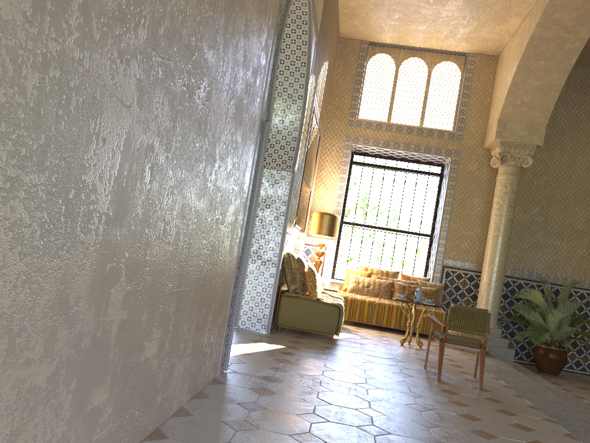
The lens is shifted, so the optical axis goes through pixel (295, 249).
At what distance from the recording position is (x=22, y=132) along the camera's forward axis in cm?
193

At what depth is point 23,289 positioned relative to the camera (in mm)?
2093

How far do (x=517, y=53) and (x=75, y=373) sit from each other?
507 inches

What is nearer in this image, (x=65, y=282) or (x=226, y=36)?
(x=65, y=282)

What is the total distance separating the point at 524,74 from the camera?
1226cm

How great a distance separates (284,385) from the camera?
6.07 meters

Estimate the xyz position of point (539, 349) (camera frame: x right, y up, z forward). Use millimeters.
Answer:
(6059, -2475, 12667)

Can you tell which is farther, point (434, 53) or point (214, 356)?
point (434, 53)

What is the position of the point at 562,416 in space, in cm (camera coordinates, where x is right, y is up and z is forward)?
(361, -224, 688)

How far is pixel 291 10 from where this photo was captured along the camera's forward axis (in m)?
8.58

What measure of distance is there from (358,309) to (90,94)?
1135cm

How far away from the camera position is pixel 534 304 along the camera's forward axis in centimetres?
1335

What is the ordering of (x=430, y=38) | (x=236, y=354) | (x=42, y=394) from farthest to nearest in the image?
(x=430, y=38) > (x=236, y=354) > (x=42, y=394)

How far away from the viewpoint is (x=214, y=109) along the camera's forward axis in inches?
167

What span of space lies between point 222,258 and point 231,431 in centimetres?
178

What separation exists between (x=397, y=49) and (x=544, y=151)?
505 centimetres

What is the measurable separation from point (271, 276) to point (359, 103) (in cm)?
742

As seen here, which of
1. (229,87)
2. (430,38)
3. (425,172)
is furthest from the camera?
(425,172)

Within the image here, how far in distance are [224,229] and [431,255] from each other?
1095 cm

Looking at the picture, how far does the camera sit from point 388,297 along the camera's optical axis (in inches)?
538

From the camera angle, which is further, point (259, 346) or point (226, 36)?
point (259, 346)

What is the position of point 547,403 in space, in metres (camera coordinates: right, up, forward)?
(3.73, -2.26, 7.54)

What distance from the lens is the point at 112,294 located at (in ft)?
9.53
